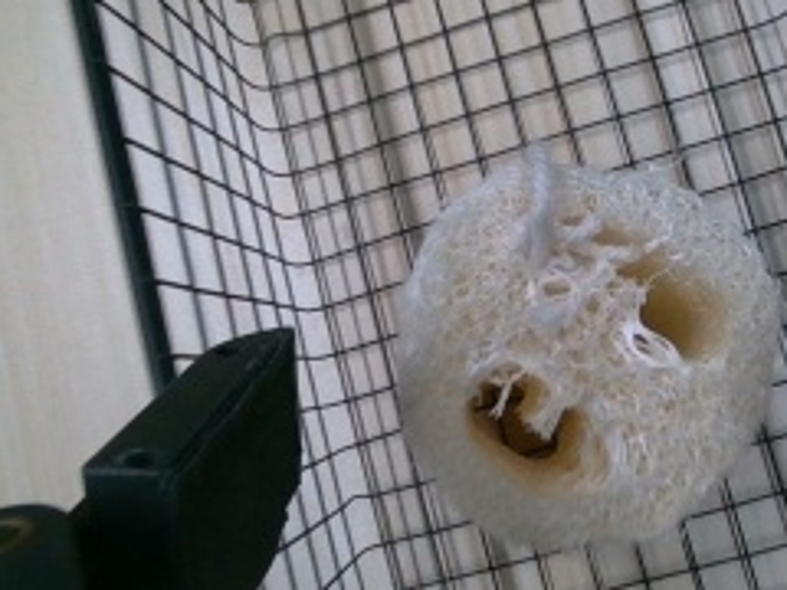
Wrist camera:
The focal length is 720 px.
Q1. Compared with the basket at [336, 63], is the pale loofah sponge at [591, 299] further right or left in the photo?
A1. right

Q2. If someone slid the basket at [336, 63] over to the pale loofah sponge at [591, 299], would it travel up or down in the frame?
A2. down

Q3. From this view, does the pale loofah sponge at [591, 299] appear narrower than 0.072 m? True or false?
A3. true

